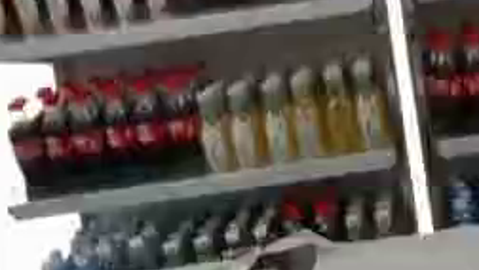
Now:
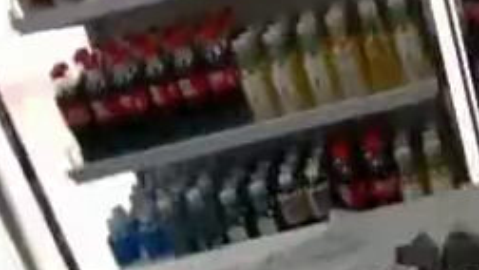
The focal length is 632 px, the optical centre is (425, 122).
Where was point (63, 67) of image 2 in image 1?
[23, 101]
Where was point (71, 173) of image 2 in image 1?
[12, 211]
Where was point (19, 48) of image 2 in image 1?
out of view
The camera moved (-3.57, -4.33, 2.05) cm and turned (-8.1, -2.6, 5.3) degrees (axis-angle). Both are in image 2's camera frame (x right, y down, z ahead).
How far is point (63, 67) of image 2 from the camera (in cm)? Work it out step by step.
Same point in image 1: (23, 101)
Lens distortion: too large to triangulate
Estimated depth ≈ 146.7 cm
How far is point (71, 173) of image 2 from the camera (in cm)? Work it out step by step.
Same point in image 1: (12, 211)
Lens distortion: too large to triangulate
Estimated depth ≈ 146.8 cm
